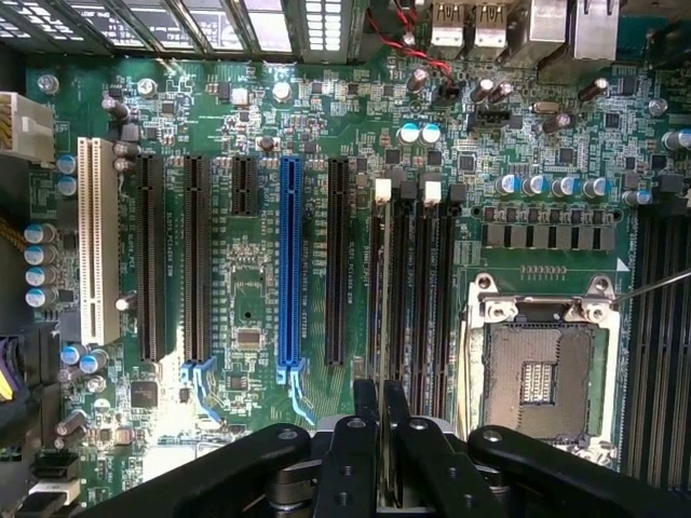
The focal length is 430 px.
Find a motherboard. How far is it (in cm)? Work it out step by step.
Pixel: (262, 236)
Endpoints: (30, 281), (631, 271)
Size in the image = sqrt((631 - 30)^2 + (281 - 271)^2) = 601 px
Actual size ≈ 26.8 cm
Distance = focal length * actual size / size in the image = 430 * 26.8 / 601 = 19.2 cm
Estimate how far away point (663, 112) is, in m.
0.191
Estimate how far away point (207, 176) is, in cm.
18.0
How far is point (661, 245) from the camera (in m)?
0.194
